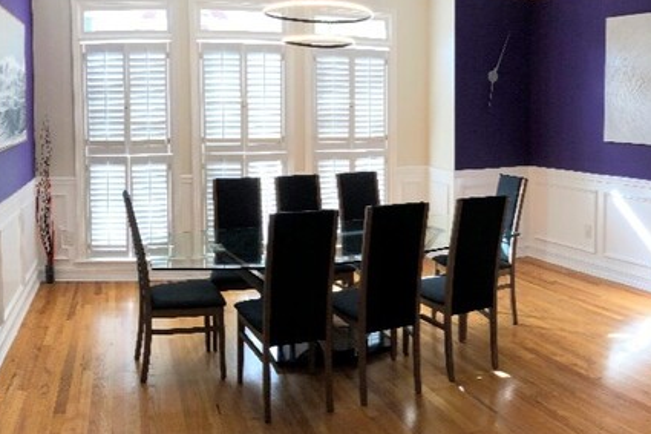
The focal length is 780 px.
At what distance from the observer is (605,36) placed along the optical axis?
651cm

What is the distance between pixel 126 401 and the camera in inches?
156

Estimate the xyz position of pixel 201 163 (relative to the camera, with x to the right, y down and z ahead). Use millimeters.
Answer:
(-1052, -453, 6619)

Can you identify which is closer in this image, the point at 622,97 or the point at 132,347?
the point at 132,347

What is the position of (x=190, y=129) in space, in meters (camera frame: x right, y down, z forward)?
(-1.13, -0.73, 6.57)

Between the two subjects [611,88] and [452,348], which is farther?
[611,88]

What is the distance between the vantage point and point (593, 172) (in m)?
6.75

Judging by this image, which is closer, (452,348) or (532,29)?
(452,348)

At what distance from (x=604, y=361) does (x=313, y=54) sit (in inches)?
145

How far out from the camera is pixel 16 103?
5.06 meters

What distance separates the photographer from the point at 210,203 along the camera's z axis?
6.67 metres

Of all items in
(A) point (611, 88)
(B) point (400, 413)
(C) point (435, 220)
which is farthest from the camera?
(A) point (611, 88)

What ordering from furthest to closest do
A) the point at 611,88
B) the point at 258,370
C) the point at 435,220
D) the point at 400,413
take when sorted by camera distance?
the point at 611,88, the point at 435,220, the point at 258,370, the point at 400,413

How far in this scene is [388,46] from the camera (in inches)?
281

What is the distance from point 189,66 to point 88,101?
878 millimetres

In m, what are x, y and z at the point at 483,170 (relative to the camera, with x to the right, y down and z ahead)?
(1.46, -0.42, 7.20)

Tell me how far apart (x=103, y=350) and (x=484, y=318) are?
2.57 meters

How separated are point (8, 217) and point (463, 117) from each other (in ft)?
13.1

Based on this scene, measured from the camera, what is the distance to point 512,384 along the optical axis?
163 inches

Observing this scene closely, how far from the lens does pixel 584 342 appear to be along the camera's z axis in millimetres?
4862

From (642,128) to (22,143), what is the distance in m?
4.73

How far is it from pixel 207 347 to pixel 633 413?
2.46m

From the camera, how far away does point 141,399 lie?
157 inches
